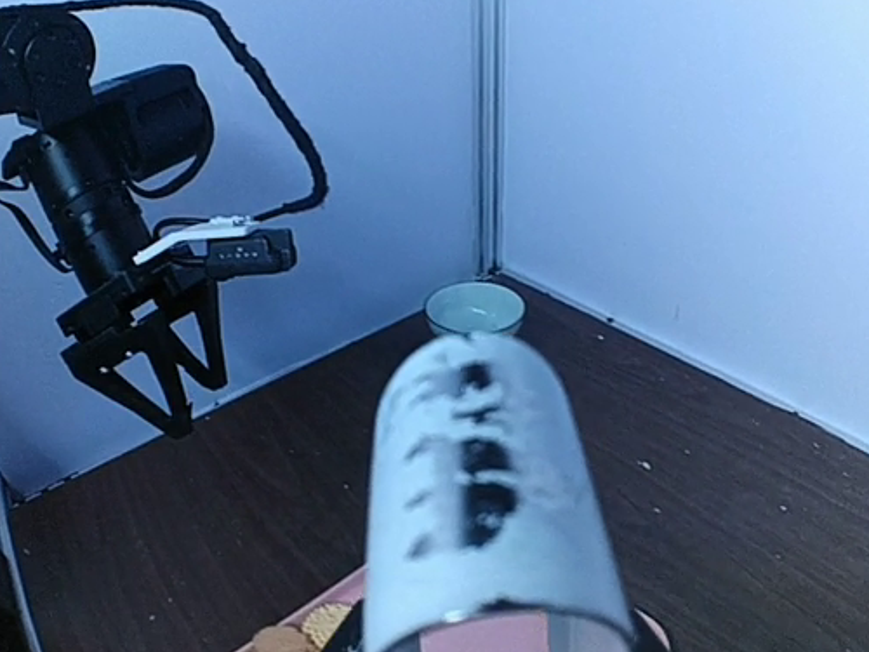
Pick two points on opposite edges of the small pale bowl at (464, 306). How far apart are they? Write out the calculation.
Real span: about 11.1 cm
Edge pixels: (424, 308), (524, 308)
Apparent span = 524 - 424 = 100 px
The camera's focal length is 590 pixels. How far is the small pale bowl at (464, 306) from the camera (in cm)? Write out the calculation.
Distance = focal length * real span / apparent span = 590 * 11.1 / 100 = 65.5 cm
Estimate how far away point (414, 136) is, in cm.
72.0
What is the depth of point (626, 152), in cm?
66.3
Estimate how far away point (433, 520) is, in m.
0.067
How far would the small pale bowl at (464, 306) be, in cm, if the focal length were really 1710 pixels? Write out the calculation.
Distance = focal length * real span / apparent span = 1710 * 11.1 / 100 = 189.8 cm
